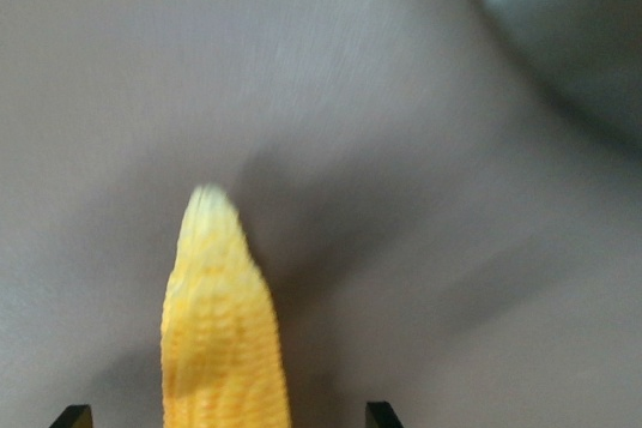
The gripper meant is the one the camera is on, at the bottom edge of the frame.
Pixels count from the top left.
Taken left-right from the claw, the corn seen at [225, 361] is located 0.002 metres to the left.
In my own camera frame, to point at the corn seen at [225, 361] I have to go up.
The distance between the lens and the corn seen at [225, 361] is 0.163 metres.
